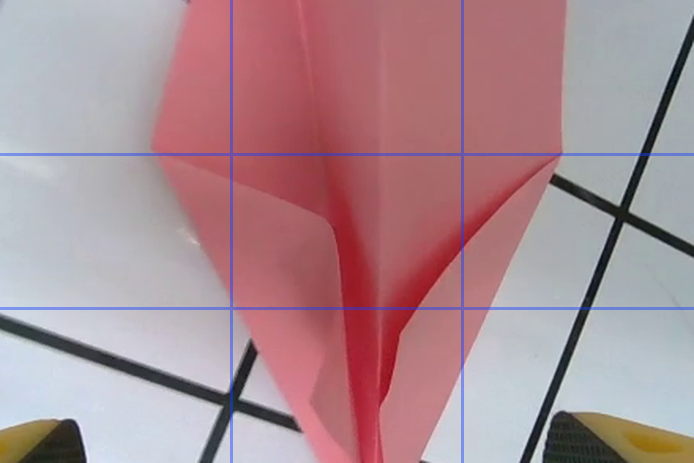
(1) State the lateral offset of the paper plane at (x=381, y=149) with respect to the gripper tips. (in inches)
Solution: 0.8 inches to the right
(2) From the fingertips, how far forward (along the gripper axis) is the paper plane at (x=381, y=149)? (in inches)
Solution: about 3.9 inches
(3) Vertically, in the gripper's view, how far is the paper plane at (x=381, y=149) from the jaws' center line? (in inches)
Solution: 0.4 inches up
